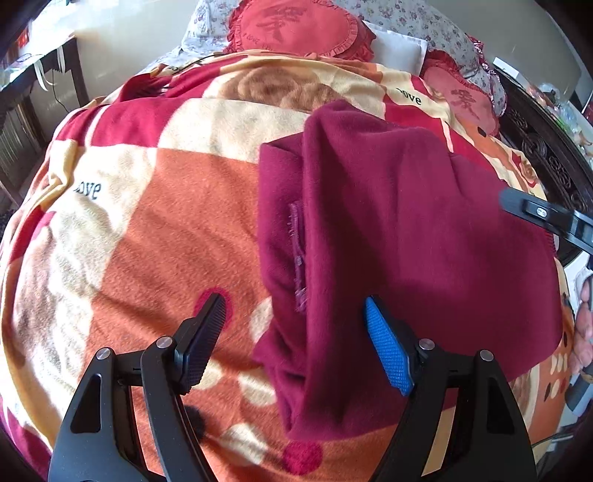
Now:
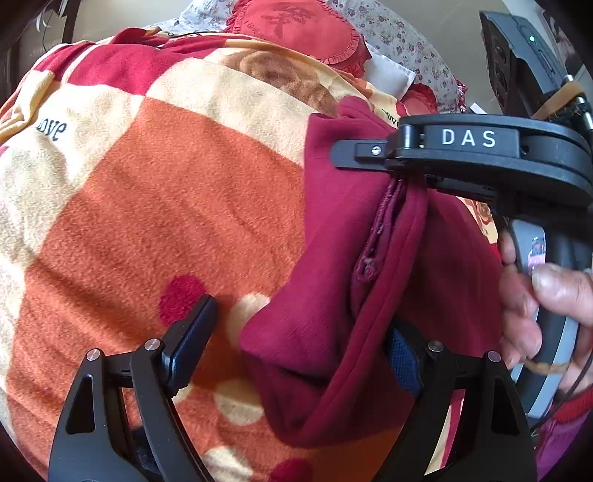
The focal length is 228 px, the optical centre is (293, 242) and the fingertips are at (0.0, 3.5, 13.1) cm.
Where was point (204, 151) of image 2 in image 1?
[214, 184]
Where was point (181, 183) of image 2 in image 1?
[202, 215]
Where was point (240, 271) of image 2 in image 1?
[258, 280]
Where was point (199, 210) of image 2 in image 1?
[219, 234]
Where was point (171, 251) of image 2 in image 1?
[200, 271]
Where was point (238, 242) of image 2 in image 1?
[254, 256]
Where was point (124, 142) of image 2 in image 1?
[150, 190]
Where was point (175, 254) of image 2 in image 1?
[203, 272]
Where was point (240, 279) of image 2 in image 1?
[259, 286]
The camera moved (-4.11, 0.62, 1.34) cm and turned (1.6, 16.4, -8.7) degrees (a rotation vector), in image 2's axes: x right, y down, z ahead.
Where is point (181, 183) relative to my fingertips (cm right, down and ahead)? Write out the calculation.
Same point in image 1: (202, 215)
Lens distortion: noticeable, but triangulation still works here
With the camera's turn undone = (202, 215) rotated by (-1.6, -16.4, 8.7) degrees = (121, 196)
Shift in x = 121 - 181 = -60 px
Pixels from centre = 121 - 293 = -172 px
Depth = (focal length · move right - pixels from centre · move ahead) / shift = (228 · (-4.11) - (-172) · 1.34) / (-60) = (-937.08 - (-230.48)) / (-60) = -706.6 / (-60) = 11.8 cm
Right of the camera ≈ -6.5 cm
Down from the camera ≈ -3.4 cm
From the fingertips = (right, down, depth) - fingertips = (-6.5, -3.4, 11.8) - (0.0, 3.5, 13.1) = (-6.5, -6.9, -1.3) cm
Between the fingers? no
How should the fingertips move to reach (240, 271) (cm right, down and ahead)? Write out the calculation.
Same point in image 1: (258, 280)
Lens distortion: small
With the camera's turn undone = (258, 280) rotated by (-1.6, -16.4, 8.7) degrees = (179, 279)
Shift in x = 179 - 240 = -61 px
Pixels from centre = 179 - 293 = -114 px
Depth = (focal length · move right - pixels from centre · move ahead) / shift = (228 · (-4.11) - (-114) · 1.34) / (-61) = (-937.08 - (-152.76)) / (-61) = -784.32 / (-61) = 12.9 cm
Right of the camera = (x - centre x) · depth / focal length = (240 - 293) · 12.9 / 228 = -3.0 cm
Down from the camera = (y - centre y) · depth / focal length = (271 - 242) · 12.9 / 228 = 1.6 cm
From the fingertips = (right, down, depth) - fingertips = (-3.0, 1.6, 12.9) - (0.0, 3.5, 13.1) = (-3.0, -1.9, -0.2) cm
Between the fingers? maybe
